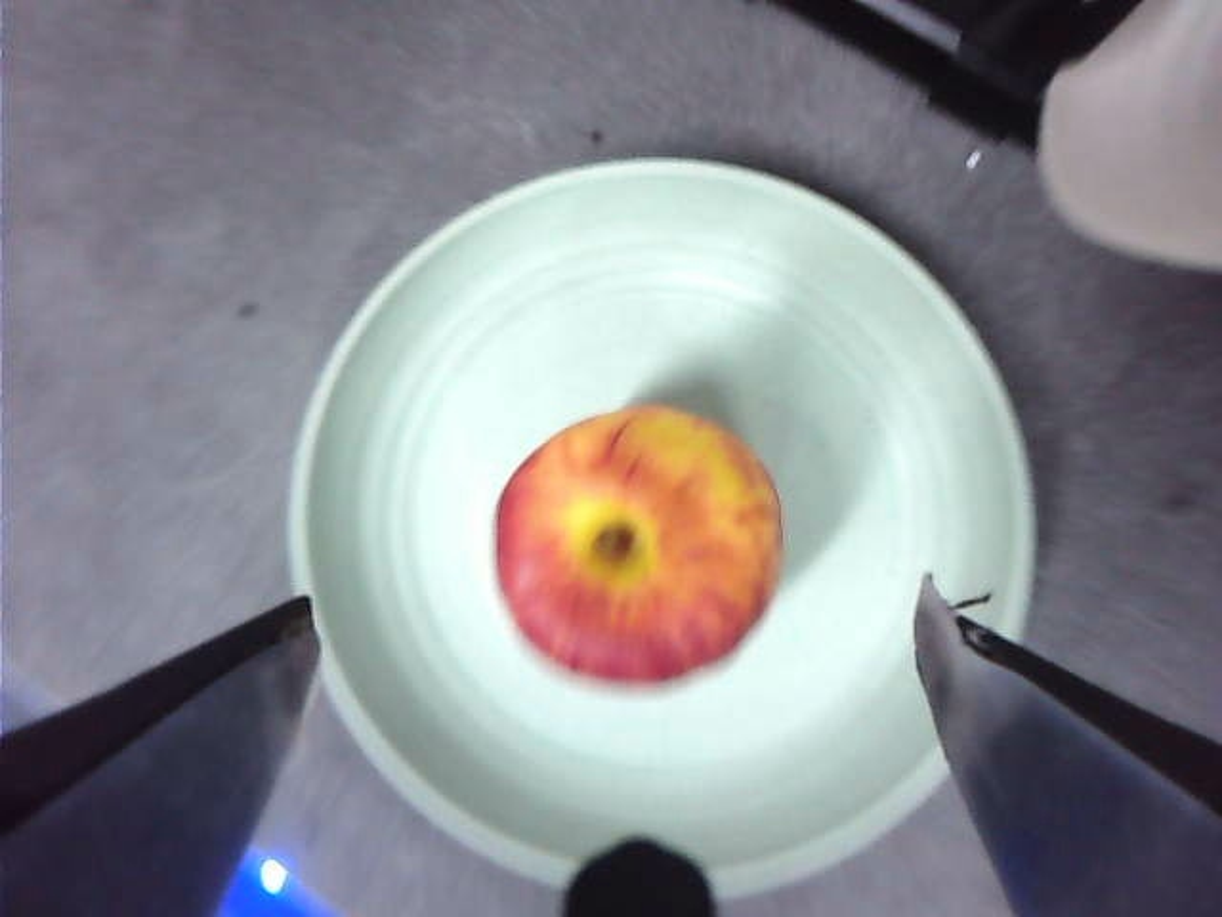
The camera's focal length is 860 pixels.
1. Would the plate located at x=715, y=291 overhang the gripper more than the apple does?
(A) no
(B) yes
B
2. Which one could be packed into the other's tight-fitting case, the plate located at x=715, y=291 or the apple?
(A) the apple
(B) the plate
A
